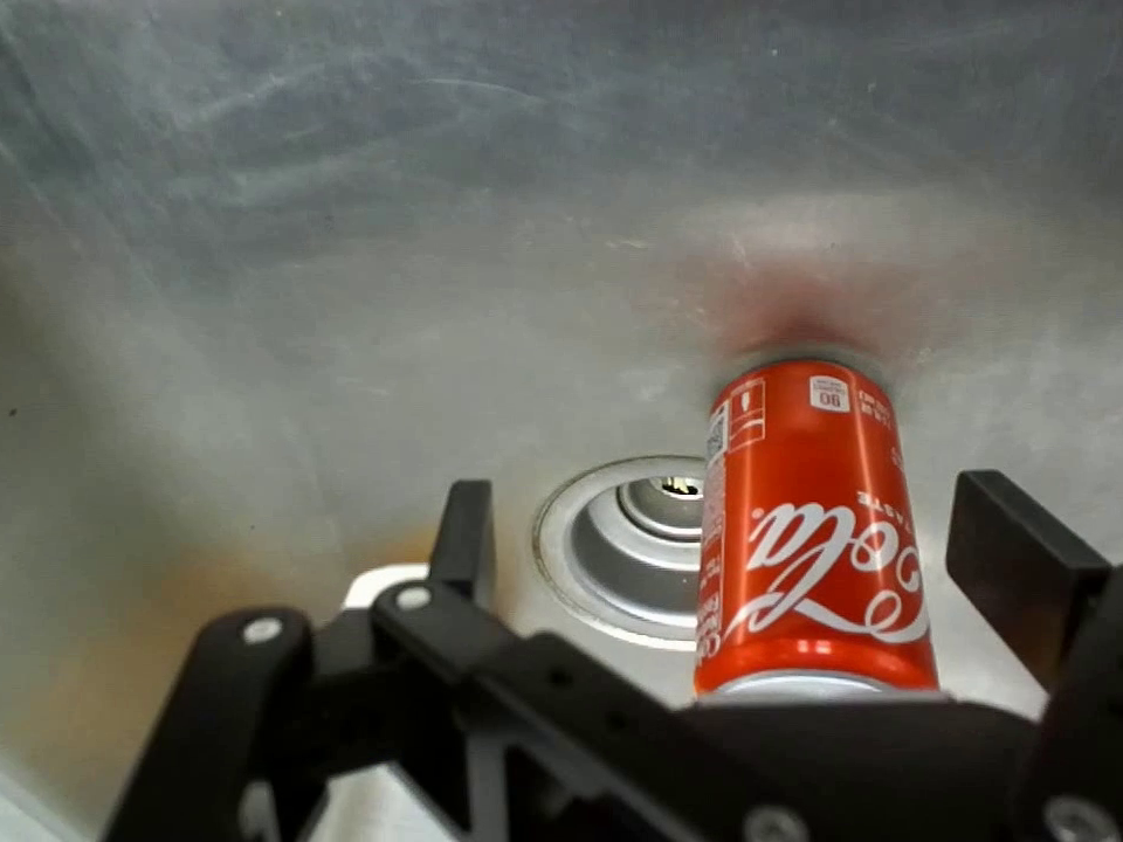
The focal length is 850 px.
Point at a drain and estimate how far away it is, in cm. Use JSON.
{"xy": [614, 586], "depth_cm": 37.0}
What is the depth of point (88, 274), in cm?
24.8
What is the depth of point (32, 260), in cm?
23.4
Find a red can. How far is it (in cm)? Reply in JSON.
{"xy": [818, 528], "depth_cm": 20.9}
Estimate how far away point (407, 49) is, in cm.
20.4
